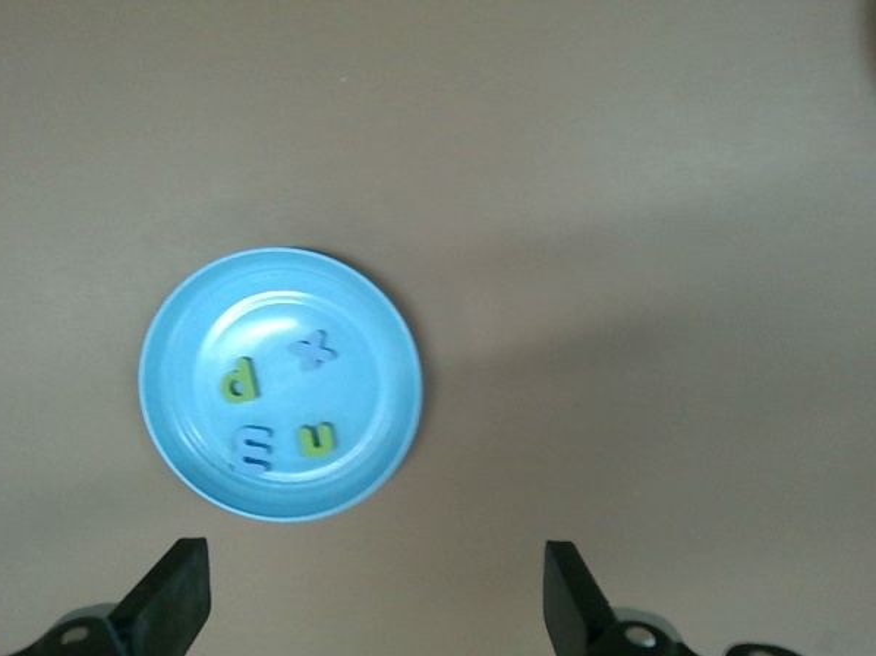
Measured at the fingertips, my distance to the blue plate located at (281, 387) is 28 centimetres.
